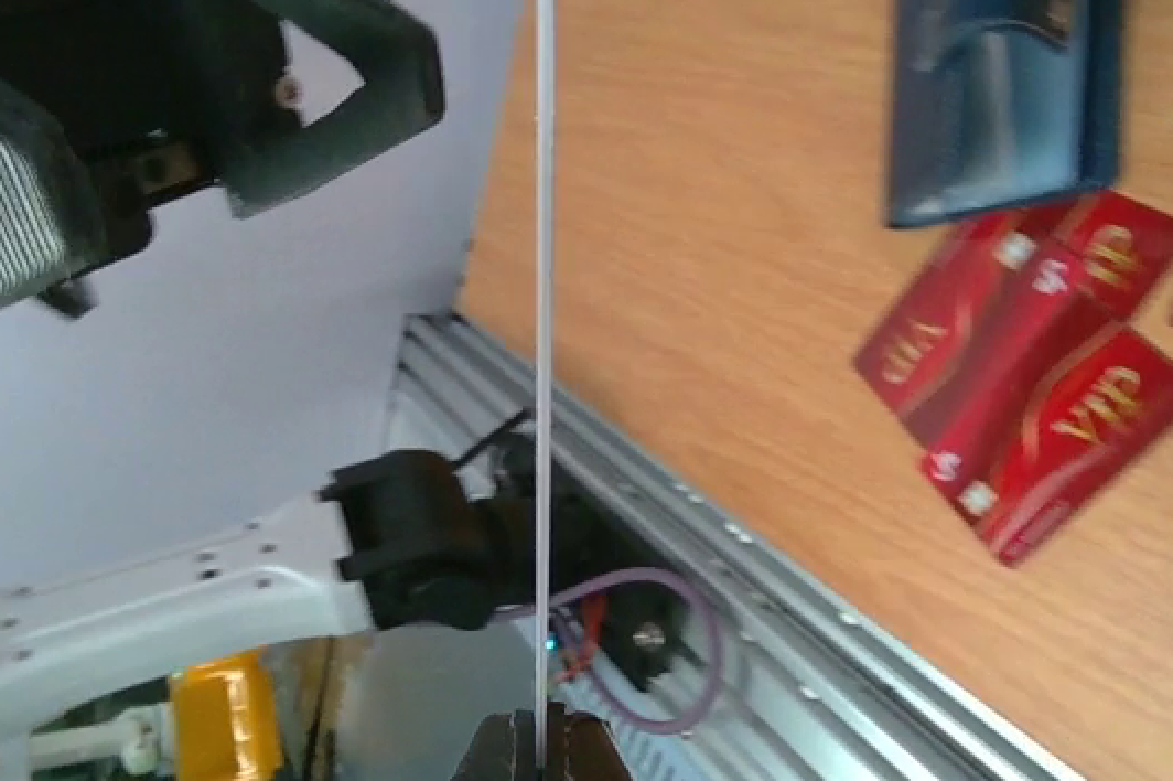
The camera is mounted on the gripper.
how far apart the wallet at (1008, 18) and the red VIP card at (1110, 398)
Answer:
around 4.8 inches
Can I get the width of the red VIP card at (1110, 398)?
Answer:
around 1.5 inches
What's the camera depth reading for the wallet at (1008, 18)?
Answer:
around 9.9 inches
